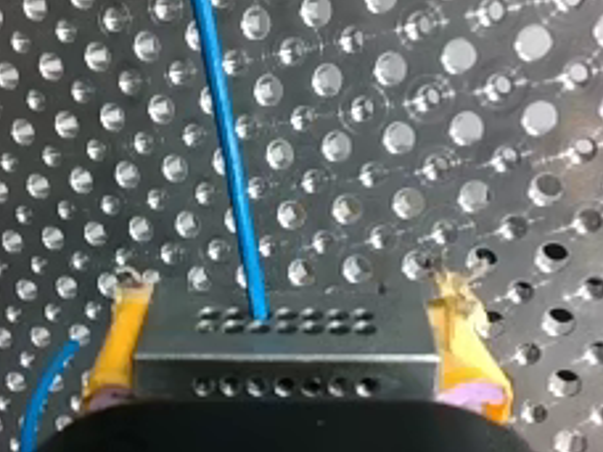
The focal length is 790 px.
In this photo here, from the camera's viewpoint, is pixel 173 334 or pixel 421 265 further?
pixel 421 265

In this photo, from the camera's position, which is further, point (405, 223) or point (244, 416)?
point (405, 223)

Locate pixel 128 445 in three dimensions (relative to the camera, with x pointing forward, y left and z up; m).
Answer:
(0.081, 0.018, -0.023)

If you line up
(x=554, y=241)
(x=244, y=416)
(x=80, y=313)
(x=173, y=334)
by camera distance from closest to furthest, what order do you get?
(x=244, y=416), (x=173, y=334), (x=554, y=241), (x=80, y=313)

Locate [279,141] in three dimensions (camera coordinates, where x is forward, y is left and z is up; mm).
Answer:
(258, 7, 27)

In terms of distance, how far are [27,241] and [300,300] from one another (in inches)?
8.66

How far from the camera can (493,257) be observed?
24.1 cm

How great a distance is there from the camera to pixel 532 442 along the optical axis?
0.250 m

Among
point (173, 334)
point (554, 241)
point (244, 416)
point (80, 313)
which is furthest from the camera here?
point (80, 313)

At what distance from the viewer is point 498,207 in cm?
23.6

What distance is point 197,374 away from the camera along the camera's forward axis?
0.341 ft

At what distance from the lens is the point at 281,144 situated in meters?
0.259

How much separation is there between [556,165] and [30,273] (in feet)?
0.660

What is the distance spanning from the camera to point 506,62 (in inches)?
8.85

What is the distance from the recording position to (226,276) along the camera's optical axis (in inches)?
11.01

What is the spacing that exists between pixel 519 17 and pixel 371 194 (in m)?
0.066

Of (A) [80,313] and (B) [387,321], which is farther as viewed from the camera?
(A) [80,313]

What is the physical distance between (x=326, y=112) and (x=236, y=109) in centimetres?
3.1

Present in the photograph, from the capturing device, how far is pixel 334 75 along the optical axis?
245mm

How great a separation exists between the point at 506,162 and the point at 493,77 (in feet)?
0.079

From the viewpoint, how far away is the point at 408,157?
243 millimetres

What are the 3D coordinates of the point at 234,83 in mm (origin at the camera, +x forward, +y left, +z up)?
(259, 22, 46)

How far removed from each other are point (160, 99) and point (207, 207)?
0.040 m
